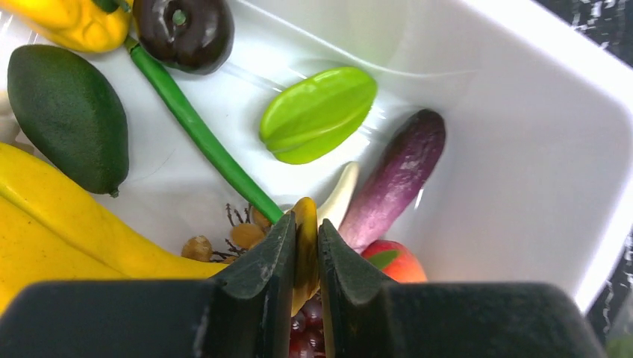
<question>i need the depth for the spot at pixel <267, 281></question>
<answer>0.074 metres</answer>
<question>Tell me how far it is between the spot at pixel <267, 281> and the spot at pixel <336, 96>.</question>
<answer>0.184 metres</answer>
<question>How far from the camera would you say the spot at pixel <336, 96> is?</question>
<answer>0.234 metres</answer>
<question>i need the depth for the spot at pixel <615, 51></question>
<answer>0.329 metres</answer>
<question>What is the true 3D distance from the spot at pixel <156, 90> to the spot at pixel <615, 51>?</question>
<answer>0.442 metres</answer>
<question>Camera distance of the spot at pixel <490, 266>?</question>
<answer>0.223 metres</answer>
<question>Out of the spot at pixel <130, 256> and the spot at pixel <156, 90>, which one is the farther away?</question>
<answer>the spot at pixel <156, 90></answer>
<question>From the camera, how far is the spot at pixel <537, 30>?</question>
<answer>0.145 metres</answer>
